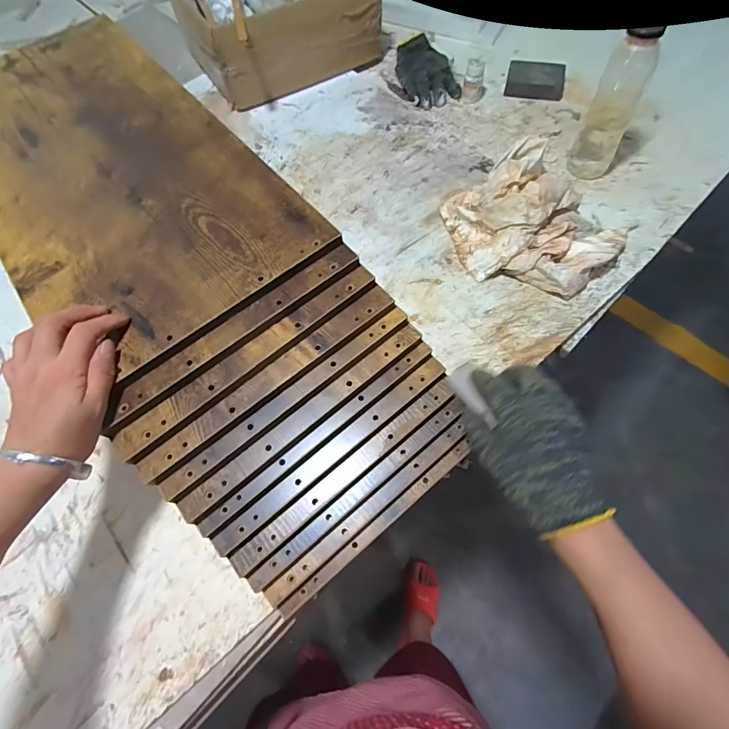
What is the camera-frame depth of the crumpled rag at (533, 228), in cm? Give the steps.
Edge pixels: (489, 172), (585, 287)
True size parallel to the image plane ≈ 20.8 cm
Apparent size = √((585 − 489)² + (287 − 172)²) = 150 px
Focal length ≈ 390 px
Distance = focal length × true size ÷ apparent size = 390 × 20.8 ÷ 150 = 54.1 cm
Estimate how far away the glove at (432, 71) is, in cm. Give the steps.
Edge pixels: (410, 38), (441, 106)
True size parallel to the image plane ≈ 14.2 cm
Apparent size = √((441 − 410)² + (106 − 38)²) = 75 px
Distance = focal length × true size ÷ apparent size = 390 × 14.2 ÷ 75 = 73.8 cm
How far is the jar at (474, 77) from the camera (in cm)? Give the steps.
Edge pixels: (475, 58), (472, 103)
True size parallel to the image plane ≈ 7.8 cm
Apparent size = √((475 − 472)² + (103 − 58)²) = 45 px
Distance = focal length × true size ÷ apparent size = 390 × 7.8 ÷ 45 = 67.6 cm
